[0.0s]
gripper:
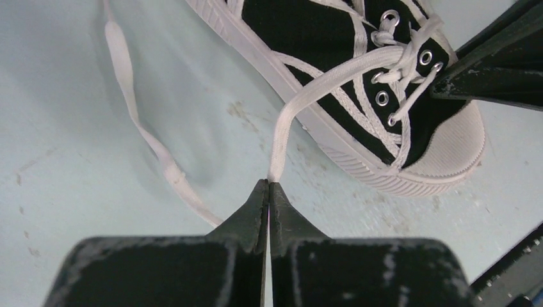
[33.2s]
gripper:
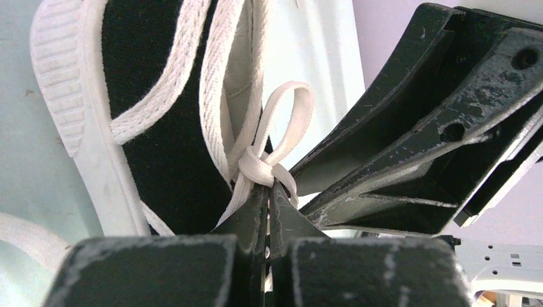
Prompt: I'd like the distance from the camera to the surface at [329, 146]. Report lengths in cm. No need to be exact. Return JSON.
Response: {"answer_cm": 14}

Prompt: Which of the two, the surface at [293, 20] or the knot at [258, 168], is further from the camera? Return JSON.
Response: {"answer": "surface at [293, 20]"}

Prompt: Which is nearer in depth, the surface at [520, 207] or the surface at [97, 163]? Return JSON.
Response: {"answer": "surface at [97, 163]"}

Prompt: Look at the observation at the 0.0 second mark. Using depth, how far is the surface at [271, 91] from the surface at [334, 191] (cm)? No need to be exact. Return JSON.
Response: {"answer_cm": 9}

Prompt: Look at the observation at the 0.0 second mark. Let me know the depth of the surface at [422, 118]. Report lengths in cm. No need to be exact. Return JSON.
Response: {"answer_cm": 17}

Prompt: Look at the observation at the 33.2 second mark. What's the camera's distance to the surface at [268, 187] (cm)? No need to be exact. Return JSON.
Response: {"answer_cm": 13}

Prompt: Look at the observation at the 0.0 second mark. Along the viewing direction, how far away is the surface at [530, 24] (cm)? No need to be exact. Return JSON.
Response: {"answer_cm": 13}

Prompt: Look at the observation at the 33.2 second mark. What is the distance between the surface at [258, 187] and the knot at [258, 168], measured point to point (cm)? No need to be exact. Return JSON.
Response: {"answer_cm": 1}

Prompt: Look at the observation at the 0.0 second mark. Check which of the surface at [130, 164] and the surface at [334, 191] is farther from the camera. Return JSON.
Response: {"answer": "surface at [334, 191]"}

